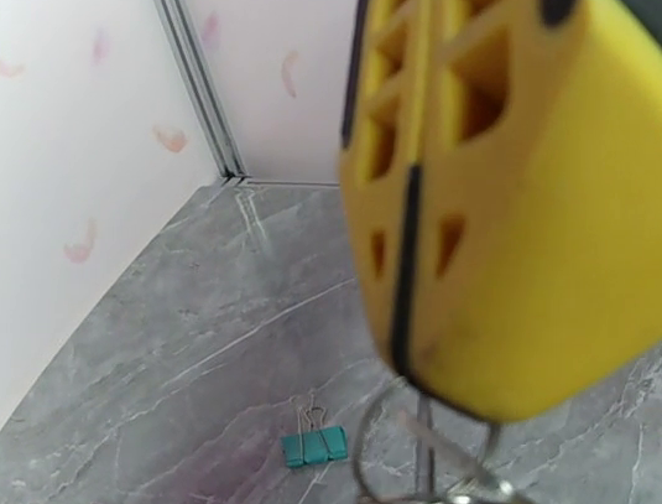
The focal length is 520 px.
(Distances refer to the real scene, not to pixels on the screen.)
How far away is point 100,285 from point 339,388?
0.418 meters

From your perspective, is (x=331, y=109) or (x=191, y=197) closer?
(x=331, y=109)

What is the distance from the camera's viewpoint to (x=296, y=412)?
1.471ft

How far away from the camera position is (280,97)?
30.56 inches

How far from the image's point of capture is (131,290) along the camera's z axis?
67.2 centimetres

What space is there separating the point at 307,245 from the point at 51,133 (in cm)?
37.8

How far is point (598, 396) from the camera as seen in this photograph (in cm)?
37.1

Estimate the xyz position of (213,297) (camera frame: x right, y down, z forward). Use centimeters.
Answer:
(-14.1, 5.4, 61.0)

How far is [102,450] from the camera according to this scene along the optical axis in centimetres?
46.4

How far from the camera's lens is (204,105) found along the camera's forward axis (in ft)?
2.718

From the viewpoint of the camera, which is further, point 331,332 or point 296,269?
point 296,269

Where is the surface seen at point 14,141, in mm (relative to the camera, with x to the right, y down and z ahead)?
(-403, -142, 551)

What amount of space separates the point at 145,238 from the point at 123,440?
14.53 inches

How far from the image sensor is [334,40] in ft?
2.211

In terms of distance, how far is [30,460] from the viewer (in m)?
0.472

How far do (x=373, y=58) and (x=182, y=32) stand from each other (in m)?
0.791

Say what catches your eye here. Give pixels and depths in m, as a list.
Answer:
- teal binder clip (314,447): 0.404 m

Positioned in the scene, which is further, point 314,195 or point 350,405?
point 314,195
